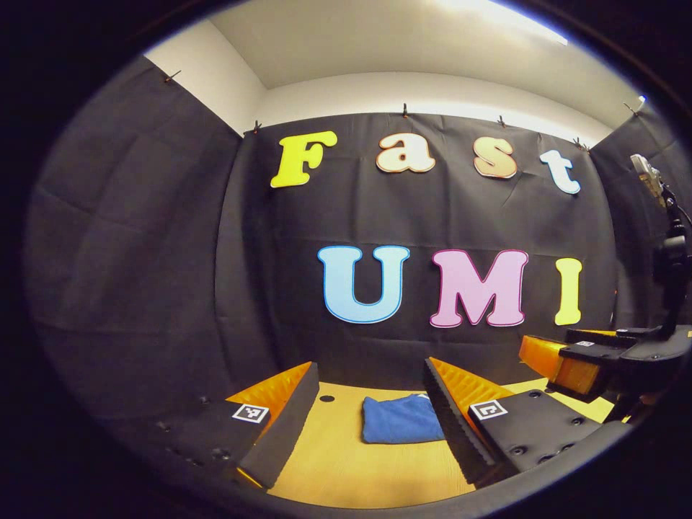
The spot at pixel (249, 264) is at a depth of 950 mm.
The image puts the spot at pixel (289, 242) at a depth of 941 mm.
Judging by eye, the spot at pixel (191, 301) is 756 mm from the camera.
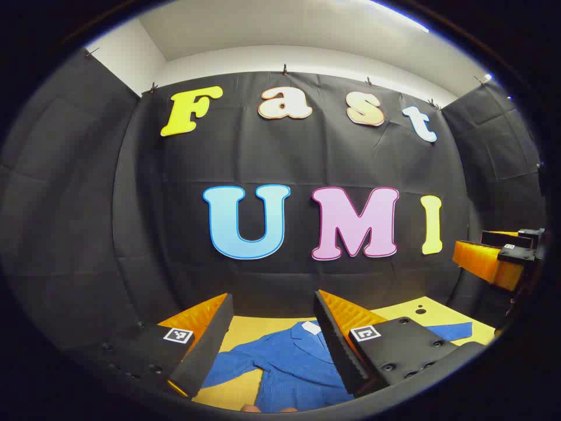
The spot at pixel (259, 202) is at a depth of 683 mm.
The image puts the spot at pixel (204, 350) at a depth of 63 mm.
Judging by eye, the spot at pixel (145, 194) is 673 mm from the camera.
